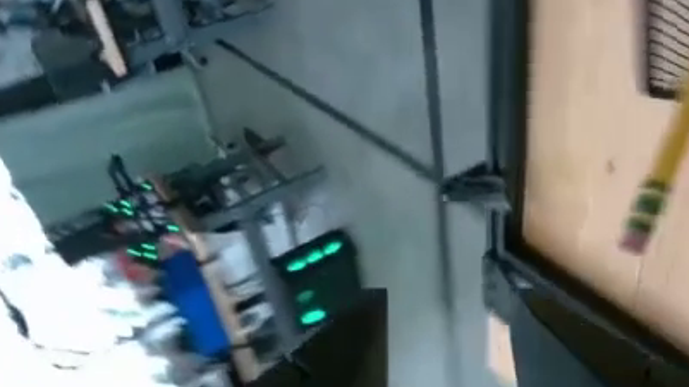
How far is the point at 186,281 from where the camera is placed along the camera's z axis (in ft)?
10.571

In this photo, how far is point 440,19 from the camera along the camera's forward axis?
1.772m

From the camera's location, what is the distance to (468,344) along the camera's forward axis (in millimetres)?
2497

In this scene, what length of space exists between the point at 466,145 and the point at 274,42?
1.573 meters

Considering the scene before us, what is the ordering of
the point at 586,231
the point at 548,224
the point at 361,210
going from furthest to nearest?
1. the point at 361,210
2. the point at 548,224
3. the point at 586,231

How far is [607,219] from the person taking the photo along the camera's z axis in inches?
12.93

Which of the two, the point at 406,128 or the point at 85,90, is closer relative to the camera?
the point at 406,128

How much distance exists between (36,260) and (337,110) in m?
2.381

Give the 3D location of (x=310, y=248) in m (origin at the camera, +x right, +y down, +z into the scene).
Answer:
(-0.198, 0.331, 3.343)

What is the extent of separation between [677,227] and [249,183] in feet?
11.641

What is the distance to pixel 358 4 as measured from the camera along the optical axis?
218.3 centimetres

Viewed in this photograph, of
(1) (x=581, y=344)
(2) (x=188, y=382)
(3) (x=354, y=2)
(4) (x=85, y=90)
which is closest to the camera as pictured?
(1) (x=581, y=344)

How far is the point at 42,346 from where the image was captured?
3805 millimetres

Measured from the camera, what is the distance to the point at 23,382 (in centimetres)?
379.0

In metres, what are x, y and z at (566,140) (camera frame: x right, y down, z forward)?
(0.137, -0.033, 0.335)

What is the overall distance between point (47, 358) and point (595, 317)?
4.208m

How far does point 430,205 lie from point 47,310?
285.0cm

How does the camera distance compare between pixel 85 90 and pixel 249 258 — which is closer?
pixel 249 258

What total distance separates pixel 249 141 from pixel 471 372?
2512 mm

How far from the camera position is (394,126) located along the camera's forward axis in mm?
2314

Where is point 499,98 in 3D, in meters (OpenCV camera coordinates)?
(0.099, -0.060, 0.352)

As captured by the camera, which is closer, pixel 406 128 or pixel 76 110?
pixel 406 128

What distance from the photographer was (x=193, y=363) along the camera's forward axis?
4058 mm
